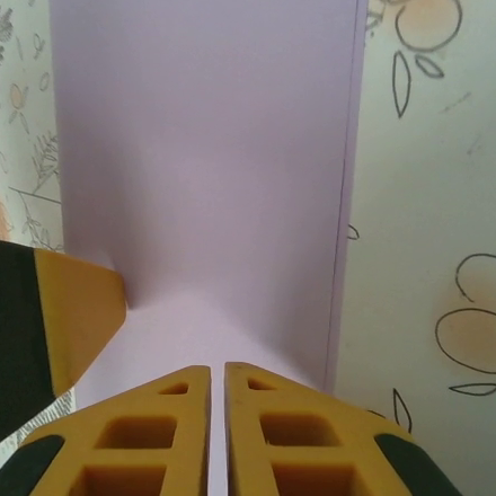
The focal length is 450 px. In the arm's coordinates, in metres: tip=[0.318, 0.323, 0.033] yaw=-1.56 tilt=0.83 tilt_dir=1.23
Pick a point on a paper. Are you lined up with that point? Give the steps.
Paper: pixel (207, 70)
Spot straight below the gripper: (266, 360)
Gap right in the picture ≈ -0.016 m
Gap up in the picture ≈ 0.066 m
Picture right, in the arm's axes = (cos(yaw), sin(yaw)) = (cos(-1.56), sin(-1.56)) = (0.011, -1.000)
Picture up, in the arm's axes = (-sin(yaw), cos(yaw)) = (1.000, 0.011)
Move = gap right × picture right + gap up × picture up = -0.016 × (0.011, -1.000) + 0.066 × (1.000, 0.011) = (0.066, 0.017) m
New position = tip + move = (0.318, 0.323) + (0.066, 0.017) = (0.384, 0.340) m
Distance to move = √(0.066² + 0.017²) = 0.068 m
Lined up (within 0.02 m)? 0.068 ≥ 0.02, so no
